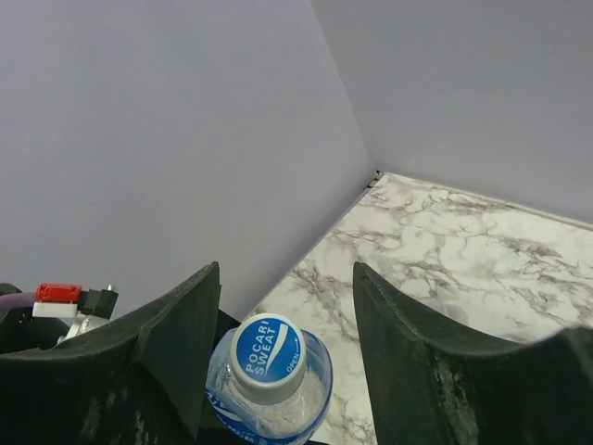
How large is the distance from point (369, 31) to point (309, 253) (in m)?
0.482

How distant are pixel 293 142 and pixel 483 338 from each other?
2.434 feet

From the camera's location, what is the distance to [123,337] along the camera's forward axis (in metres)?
0.079

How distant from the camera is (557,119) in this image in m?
0.548

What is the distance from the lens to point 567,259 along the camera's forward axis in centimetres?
60.8

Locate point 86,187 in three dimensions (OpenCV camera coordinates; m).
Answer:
(-0.330, -0.058, 0.558)

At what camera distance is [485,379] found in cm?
4.5

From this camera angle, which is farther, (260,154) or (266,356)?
(260,154)

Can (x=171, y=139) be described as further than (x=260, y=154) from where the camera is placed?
No

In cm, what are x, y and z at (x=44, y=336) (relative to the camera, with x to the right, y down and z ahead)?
(-15.3, 6.7, 21.5)

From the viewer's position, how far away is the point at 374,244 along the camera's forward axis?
80.1cm

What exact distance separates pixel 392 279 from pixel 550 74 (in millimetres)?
422

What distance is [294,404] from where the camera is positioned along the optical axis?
0.537 ft

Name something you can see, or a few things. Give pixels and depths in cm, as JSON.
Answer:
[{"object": "blue-and-white cap", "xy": [267, 354], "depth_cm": 13.6}]

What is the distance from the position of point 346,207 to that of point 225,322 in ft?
2.386

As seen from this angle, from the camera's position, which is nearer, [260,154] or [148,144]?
[148,144]

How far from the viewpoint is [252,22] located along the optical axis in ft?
2.124

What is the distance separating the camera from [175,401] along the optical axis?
9.5 centimetres
